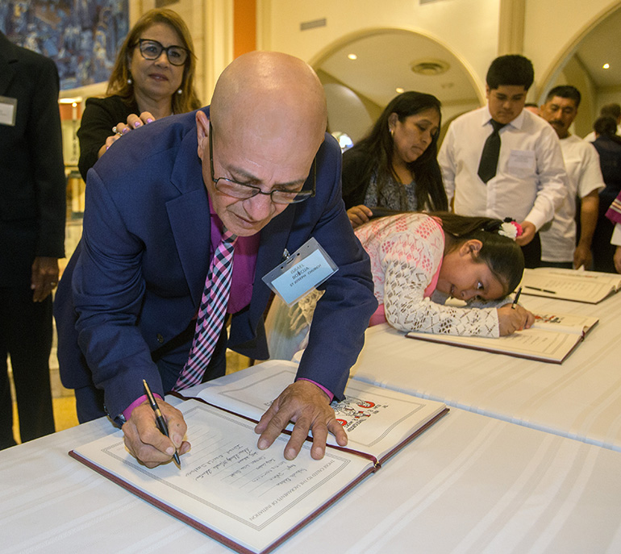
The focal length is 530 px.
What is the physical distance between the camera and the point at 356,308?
1002 millimetres

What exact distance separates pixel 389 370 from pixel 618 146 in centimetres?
336

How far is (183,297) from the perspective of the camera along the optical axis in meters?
1.01

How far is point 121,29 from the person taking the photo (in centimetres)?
590

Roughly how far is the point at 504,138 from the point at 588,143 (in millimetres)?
1012

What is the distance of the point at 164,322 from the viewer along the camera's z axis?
40.4 inches

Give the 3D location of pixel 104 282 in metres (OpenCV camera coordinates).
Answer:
(-0.33, 0.01, 0.83)

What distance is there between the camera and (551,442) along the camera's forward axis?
2.65 feet

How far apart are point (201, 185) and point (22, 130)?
124cm

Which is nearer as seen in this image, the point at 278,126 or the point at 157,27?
the point at 278,126

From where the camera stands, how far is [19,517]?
23.3 inches

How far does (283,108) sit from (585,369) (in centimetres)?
90

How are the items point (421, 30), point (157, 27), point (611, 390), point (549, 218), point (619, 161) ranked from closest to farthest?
point (611, 390), point (157, 27), point (549, 218), point (619, 161), point (421, 30)

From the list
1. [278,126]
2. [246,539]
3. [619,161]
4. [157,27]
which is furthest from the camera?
[619,161]

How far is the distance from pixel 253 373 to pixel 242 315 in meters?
0.12

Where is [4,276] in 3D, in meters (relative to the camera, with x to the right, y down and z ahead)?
(-1.02, 0.00, 1.76)

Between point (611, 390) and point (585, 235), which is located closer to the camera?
point (611, 390)

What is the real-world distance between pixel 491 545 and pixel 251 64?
0.67m

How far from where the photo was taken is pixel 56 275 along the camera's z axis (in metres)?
1.87

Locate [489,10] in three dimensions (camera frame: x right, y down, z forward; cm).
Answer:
(141, -210, 415)

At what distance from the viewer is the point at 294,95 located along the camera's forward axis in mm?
720

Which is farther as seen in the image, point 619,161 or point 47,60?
point 619,161

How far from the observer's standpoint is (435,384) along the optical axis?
1.05m
